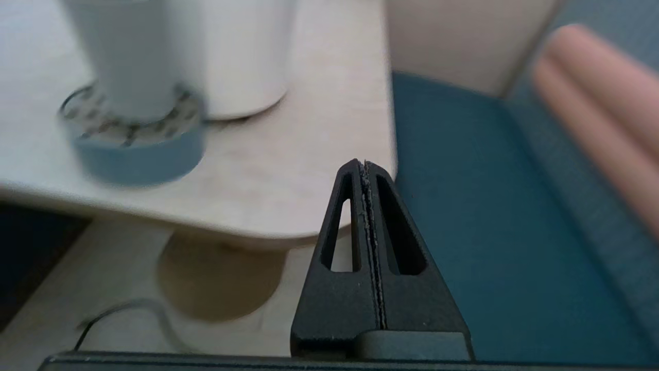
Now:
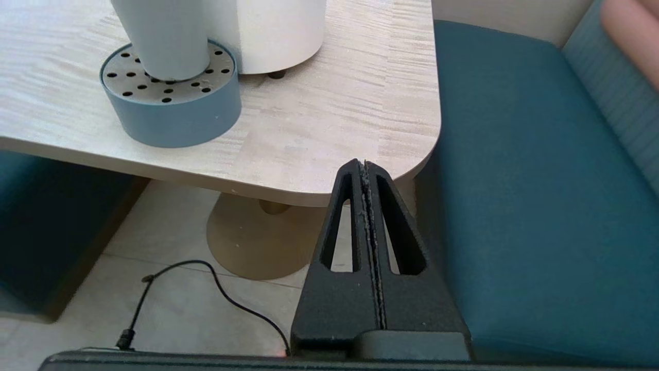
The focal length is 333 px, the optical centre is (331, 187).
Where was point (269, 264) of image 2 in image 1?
[224, 304]
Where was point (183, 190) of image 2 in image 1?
[134, 225]
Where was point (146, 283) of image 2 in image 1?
[83, 328]
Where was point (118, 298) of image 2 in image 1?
[48, 347]
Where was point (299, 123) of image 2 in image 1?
[261, 167]
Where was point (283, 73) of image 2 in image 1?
[246, 118]
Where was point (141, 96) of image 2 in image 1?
[100, 138]
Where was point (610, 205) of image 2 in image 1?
[548, 244]
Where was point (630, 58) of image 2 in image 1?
[557, 114]
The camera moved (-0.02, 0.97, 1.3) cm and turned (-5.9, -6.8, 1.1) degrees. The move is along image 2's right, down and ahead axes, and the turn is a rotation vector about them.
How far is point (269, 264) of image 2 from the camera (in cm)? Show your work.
In image 1: (224, 304)
Lens distortion: small
Without the rotation = (224, 304) rotated by (5.9, 6.8, -1.1) degrees = (270, 265)
Disparity in x = 270 - 269 = 1 px, too small to triangulate
Depth by eye: about 100.2 cm
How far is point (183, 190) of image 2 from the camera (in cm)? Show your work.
In image 1: (134, 225)
Lens distortion: small
Without the rotation = (134, 225) rotated by (5.9, 6.8, -1.1) degrees = (186, 192)
Disparity in x = 186 - 183 = 3 px, too small to triangulate
Depth by eye: about 117.0 cm
